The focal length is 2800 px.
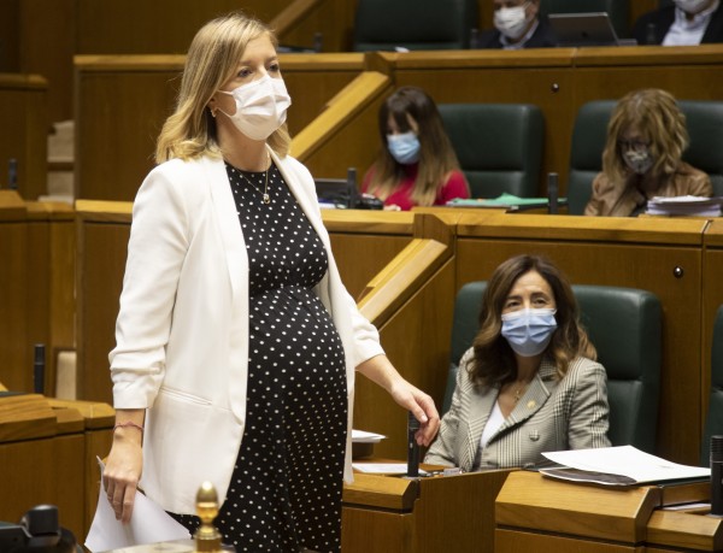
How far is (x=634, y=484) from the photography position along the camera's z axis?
3471 millimetres

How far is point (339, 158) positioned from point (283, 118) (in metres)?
3.82

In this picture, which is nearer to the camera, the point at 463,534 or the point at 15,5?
the point at 463,534

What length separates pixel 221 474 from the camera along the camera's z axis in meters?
2.84

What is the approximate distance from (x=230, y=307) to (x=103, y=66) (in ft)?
17.0

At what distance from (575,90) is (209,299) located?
409cm

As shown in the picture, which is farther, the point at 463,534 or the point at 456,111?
the point at 456,111

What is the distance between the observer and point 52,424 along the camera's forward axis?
4.15 meters

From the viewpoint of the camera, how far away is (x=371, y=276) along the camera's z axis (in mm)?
5172

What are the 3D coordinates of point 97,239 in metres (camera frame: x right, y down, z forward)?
(-0.55, -0.08, 5.86)

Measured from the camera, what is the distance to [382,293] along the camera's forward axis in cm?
480

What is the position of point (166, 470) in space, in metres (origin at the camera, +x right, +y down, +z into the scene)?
(-0.20, 0.20, 2.89)

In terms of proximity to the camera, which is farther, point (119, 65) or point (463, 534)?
point (119, 65)

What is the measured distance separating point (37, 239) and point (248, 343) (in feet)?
14.7

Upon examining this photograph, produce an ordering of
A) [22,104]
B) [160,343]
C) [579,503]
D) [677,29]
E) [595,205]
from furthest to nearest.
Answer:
[22,104] → [677,29] → [595,205] → [579,503] → [160,343]

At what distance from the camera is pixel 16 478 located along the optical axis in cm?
402

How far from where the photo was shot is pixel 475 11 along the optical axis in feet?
28.4

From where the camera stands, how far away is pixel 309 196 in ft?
10.3

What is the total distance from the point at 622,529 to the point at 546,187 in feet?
11.9

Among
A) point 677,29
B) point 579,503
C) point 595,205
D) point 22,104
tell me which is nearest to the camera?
point 579,503

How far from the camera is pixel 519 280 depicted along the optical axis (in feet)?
14.8

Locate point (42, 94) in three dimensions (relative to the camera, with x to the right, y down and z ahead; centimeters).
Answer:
(-106, -60, 932)

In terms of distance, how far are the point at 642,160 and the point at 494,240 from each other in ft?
3.10
